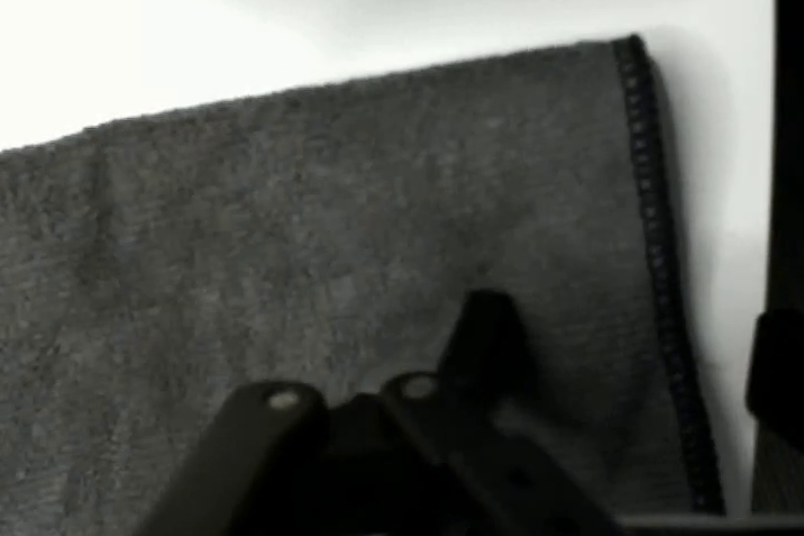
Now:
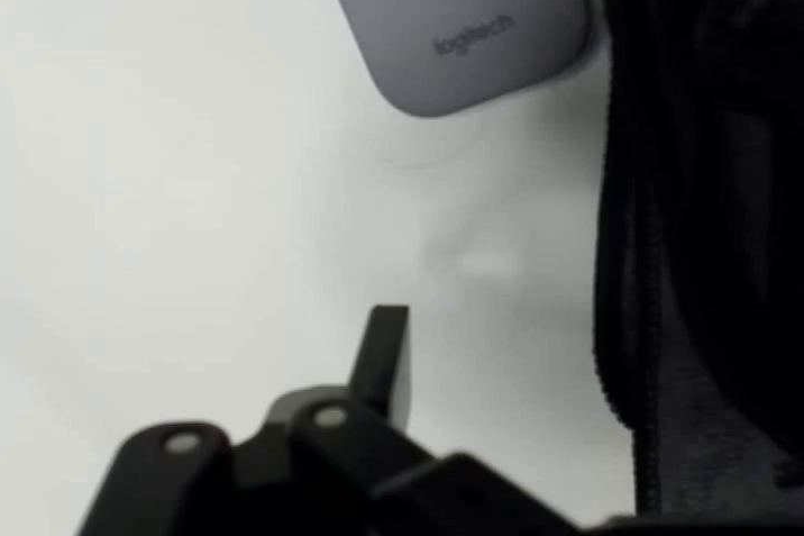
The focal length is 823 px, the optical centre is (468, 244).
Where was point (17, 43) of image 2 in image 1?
out of view
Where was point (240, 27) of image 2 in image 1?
out of view
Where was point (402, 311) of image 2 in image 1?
on the gripper
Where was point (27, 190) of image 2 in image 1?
out of view
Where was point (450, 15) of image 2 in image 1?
out of view
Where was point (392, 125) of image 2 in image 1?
out of view
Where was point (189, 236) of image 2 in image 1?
out of view
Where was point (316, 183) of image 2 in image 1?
out of view
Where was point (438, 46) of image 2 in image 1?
out of view
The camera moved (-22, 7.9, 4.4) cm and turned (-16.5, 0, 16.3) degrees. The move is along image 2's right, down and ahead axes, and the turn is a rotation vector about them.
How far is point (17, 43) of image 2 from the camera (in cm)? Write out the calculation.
Same point in image 1: out of view, so can't triangulate
Depth ≈ 18.5 cm
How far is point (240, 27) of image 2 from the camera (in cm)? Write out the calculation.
Same point in image 1: out of view, so can't triangulate
Depth ≈ 17.8 cm
